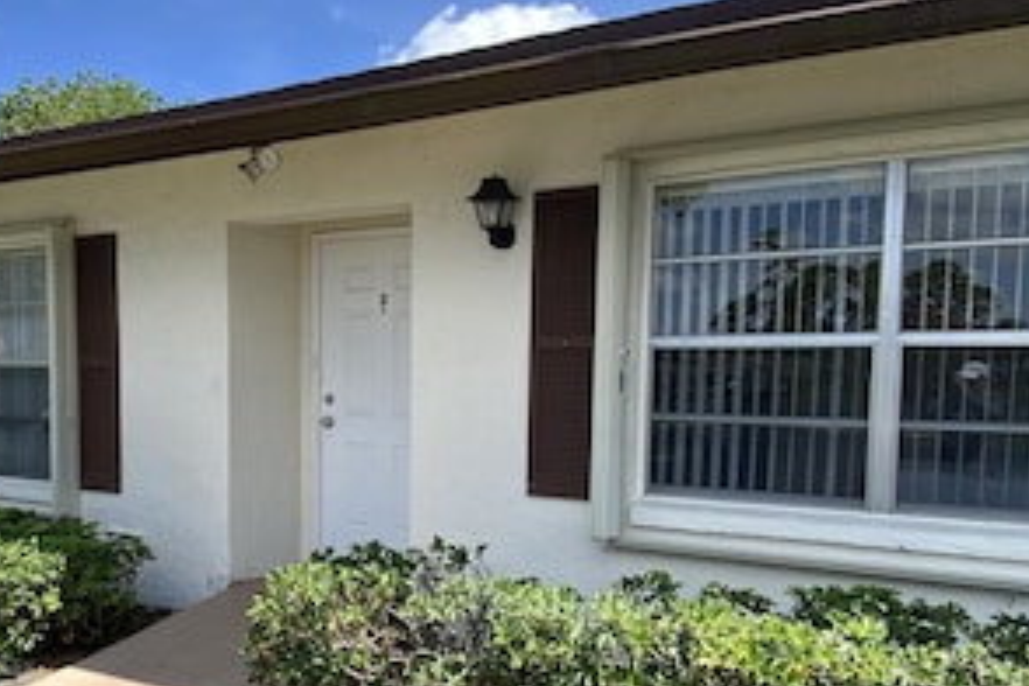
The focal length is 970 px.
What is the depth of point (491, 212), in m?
4.609
